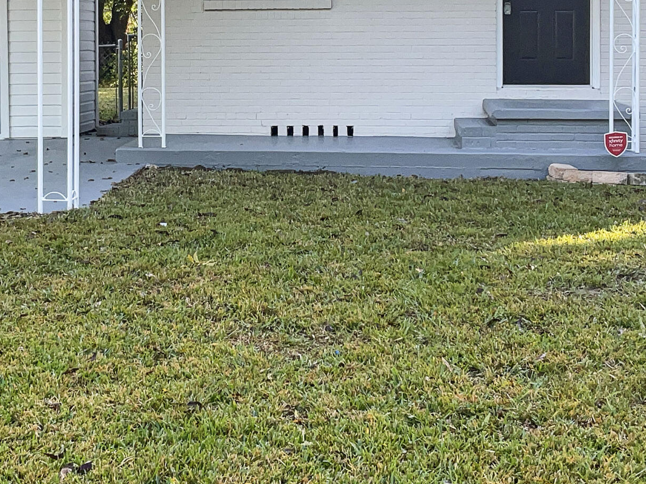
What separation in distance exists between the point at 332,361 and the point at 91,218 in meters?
3.50

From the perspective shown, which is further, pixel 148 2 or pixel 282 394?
pixel 148 2

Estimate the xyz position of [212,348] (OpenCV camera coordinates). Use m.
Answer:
(-0.49, 0.47, 4.61)

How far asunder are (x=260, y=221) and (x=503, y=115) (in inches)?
158

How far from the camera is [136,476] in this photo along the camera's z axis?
3.35m

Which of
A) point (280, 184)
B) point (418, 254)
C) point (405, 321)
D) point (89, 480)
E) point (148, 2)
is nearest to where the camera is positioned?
point (89, 480)

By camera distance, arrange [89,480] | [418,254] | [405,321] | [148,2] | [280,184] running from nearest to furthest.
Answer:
[89,480], [405,321], [418,254], [280,184], [148,2]

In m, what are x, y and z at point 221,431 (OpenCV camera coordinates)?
(-0.37, 0.67, 3.73)

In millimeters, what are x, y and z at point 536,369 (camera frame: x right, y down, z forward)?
(872, 517, 4417)

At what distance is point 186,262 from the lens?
6177 mm

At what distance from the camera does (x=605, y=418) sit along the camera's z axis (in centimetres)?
391

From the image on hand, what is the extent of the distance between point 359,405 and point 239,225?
11.1 ft

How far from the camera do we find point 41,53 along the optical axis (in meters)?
7.62

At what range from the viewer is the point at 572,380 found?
14.1ft

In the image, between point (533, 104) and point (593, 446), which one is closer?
point (593, 446)

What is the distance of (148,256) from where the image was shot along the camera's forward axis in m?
6.31

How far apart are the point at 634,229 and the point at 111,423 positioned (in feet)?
15.5

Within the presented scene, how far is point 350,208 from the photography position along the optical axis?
798cm

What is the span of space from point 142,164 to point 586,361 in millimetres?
6518

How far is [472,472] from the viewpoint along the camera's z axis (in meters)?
3.44

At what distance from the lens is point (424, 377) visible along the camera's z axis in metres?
4.27

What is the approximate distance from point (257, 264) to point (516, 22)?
598cm

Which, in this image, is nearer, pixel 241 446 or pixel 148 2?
pixel 241 446
